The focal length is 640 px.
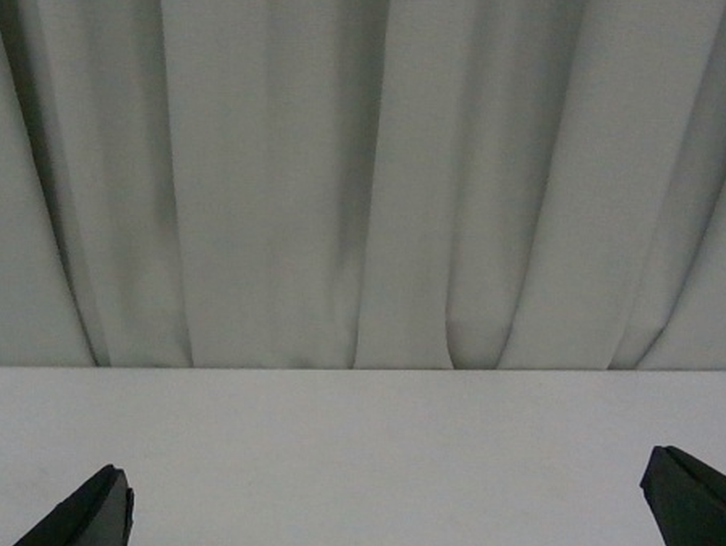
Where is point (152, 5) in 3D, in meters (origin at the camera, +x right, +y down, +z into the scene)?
(-0.137, -0.173, 0.420)

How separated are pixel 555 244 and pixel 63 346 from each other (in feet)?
1.402

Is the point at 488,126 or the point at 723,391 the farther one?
the point at 723,391

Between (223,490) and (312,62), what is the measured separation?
0.979 feet

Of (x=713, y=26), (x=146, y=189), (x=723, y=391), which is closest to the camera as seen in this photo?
(x=713, y=26)

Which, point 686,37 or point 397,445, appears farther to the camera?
point 397,445

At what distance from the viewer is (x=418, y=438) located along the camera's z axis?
499mm

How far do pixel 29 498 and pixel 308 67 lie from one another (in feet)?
1.162

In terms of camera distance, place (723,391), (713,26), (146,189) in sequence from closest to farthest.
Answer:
(713,26)
(146,189)
(723,391)

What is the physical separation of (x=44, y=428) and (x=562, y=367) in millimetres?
446

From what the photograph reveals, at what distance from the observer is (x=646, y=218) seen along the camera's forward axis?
482 millimetres

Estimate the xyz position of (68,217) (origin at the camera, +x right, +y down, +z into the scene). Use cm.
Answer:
(-23.3, -4.4, 49.5)

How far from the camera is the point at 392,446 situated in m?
0.490

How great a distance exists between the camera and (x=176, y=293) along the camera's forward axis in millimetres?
532

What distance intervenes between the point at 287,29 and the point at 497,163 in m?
0.175

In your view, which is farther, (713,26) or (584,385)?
(584,385)

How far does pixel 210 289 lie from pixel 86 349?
14.7cm

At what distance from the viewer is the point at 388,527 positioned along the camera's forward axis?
417 millimetres

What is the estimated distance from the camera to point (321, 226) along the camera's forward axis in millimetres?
490

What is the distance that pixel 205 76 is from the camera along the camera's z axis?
42.3 centimetres

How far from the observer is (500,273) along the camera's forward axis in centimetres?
52.8

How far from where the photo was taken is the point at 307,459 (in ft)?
1.550

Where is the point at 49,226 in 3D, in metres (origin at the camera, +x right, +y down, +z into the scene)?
(-0.248, -0.037, 0.494)
